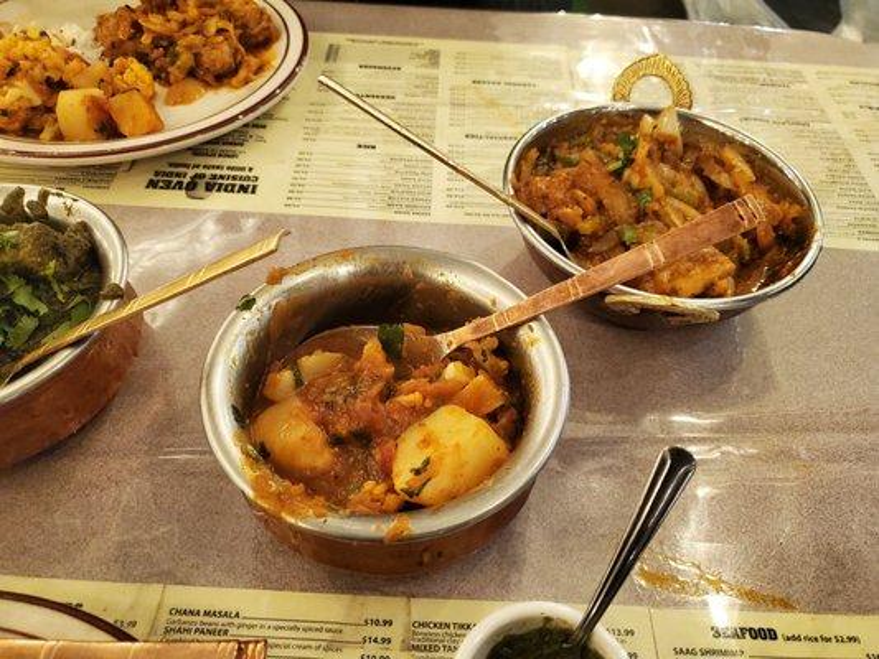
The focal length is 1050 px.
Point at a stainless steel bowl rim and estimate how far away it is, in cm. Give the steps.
Pixel: (380, 523)
Edges: (202, 378), (558, 434)
Apparent span = sqrt((558 - 202)**2 + (434 - 378)**2) = 360 px
Real span ~ 12.3 cm
Depth = focal length * real span / apparent span = 1050 * 12.3 / 360 = 35.9 cm
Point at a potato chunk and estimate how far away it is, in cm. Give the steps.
Pixel: (446, 457)
Edges: (394, 481), (495, 434)
Apparent span = sqrt((495 - 394)**2 + (481 - 434)**2) = 111 px
Real span ~ 3.8 cm
Depth = focal length * real span / apparent span = 1050 * 3.8 / 111 = 35.9 cm
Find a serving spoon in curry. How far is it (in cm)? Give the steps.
Pixel: (571, 287)
Edges: (304, 353), (762, 214)
Apparent span = sqrt((762 - 304)**2 + (353 - 214)**2) = 479 px
Real span ~ 18.2 cm
Depth = focal length * real span / apparent span = 1050 * 18.2 / 479 = 39.9 cm
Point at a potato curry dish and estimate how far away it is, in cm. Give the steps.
Pixel: (660, 200)
Edges: (521, 160), (805, 249)
Apparent span = sqrt((805 - 521)**2 + (249 - 160)**2) = 298 px
Real span ~ 13.4 cm
Depth = focal length * real span / apparent span = 1050 * 13.4 / 298 = 47.2 cm
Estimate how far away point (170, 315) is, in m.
0.472
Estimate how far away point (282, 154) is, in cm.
56.5
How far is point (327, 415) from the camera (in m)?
0.381
